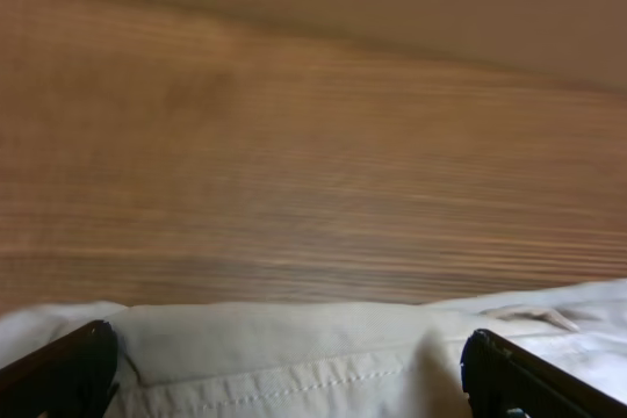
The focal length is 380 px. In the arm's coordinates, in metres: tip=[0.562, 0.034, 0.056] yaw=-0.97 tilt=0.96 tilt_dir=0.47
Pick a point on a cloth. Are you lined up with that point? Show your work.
Cloth: at (249, 360)
Spot straight below the gripper: (261, 367)
Offset right in the picture ≈ -0.006 m
Offset up in the picture ≈ 0.003 m
Picture right, in the arm's axes = (cos(yaw), sin(yaw)) = (cos(-0.97), sin(-0.97)) = (0.565, -0.825)
Picture up, in the arm's axes = (-sin(yaw), cos(yaw)) = (0.825, 0.565)
Move = offset right · picture right + offset up · picture up = -0.006 · (0.565, -0.825) + 0.003 · (0.825, 0.565) = (-0.001, 0.007) m
Target = tip + move = (0.562, 0.034) + (-0.001, 0.007) = (0.561, 0.041) m
Length of the move = √((-0.001)² + 0.007²) = 0.007 m
Lined up (within 0.02 m)? 0.007 < 0.02, so yes
